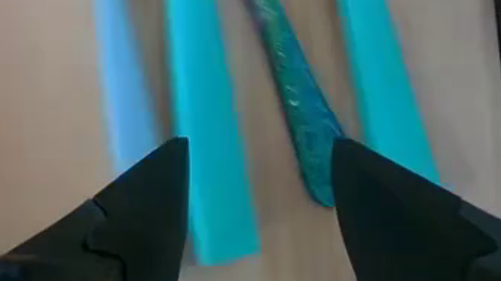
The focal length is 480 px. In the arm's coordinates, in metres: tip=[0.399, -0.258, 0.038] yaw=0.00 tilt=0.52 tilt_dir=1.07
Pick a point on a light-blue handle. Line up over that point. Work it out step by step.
Light-blue handle: at (122, 85)
Spot straight below the gripper: (226, 151)
Gap right in the picture ≈ -0.029 m
Gap up in the picture ≈ 0.019 m
Picture right, in the arm's axes = (cos(yaw), sin(yaw)) = (cos(0.00), sin(0.00)) = (1.000, 0.000)
Picture up, in the arm's axes = (-sin(yaw), cos(yaw)) = (0.000, 1.000)
Move = gap right × picture right + gap up × picture up = -0.029 × (1.000, 0.000) + 0.019 × (0.000, 1.000) = (-0.029, 0.019) m
Goal = tip + move = (0.399, -0.258) + (-0.029, 0.019) = (0.370, -0.239) m
Distance to move = √((-0.029)² + 0.019²) = 0.035 m
Lined up before moving (within 0.02 m)? 0.035 ≥ 0.02, so no
